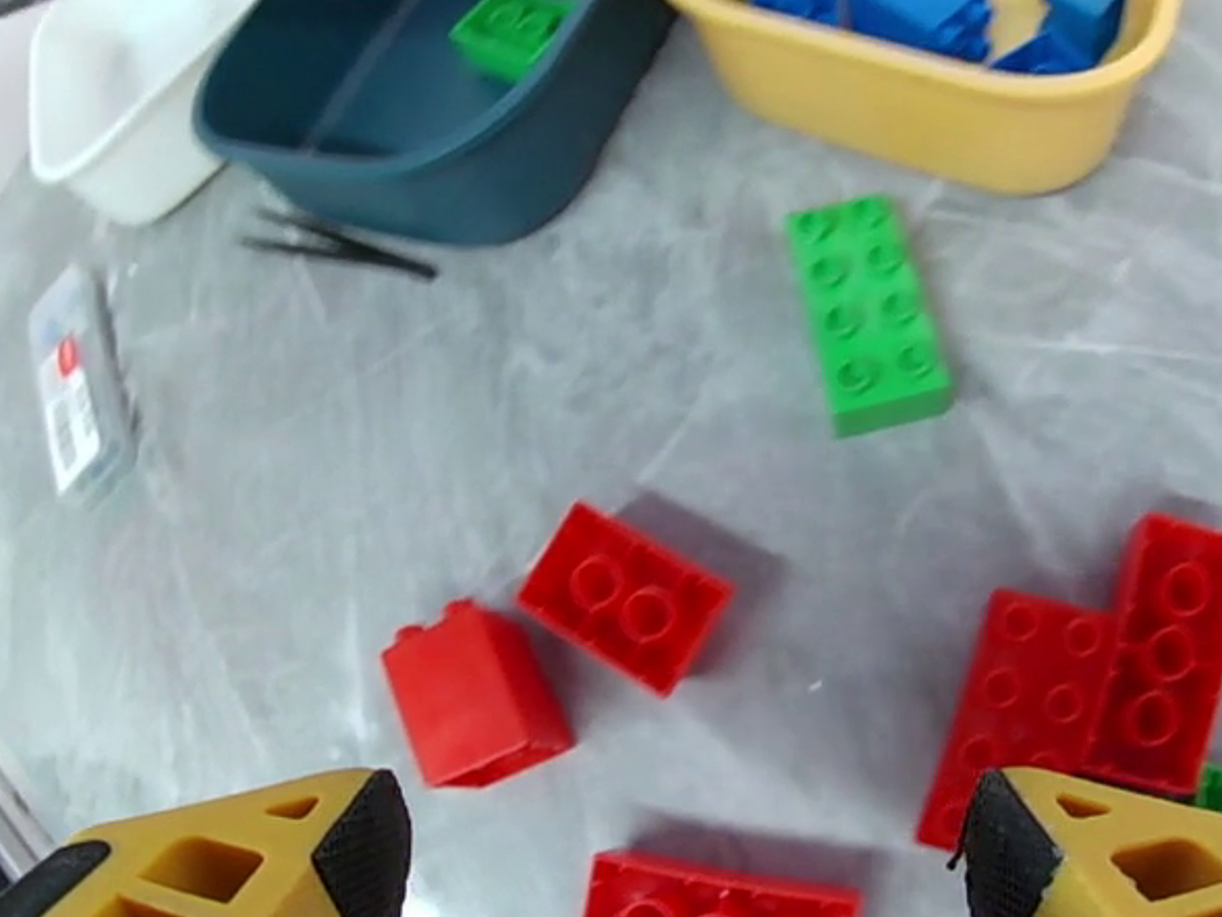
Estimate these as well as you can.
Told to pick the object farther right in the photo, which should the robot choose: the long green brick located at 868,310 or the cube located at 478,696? the long green brick
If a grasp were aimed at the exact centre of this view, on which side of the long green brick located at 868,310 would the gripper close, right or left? left
